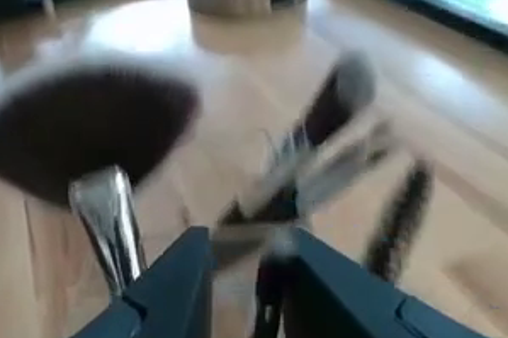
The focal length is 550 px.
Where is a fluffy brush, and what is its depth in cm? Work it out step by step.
Pixel: (85, 116)
Endpoints: (30, 194), (133, 59)
Size in pixels = √((133 - 30)² + (194 - 59)²) = 170 px
Real size ≈ 5.0 cm
Distance from the camera = focal length × real size / size in pixels = 550 × 5.0 / 170 = 16.2 cm
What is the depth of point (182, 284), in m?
0.078
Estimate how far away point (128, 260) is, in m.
0.158
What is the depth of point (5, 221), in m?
0.315
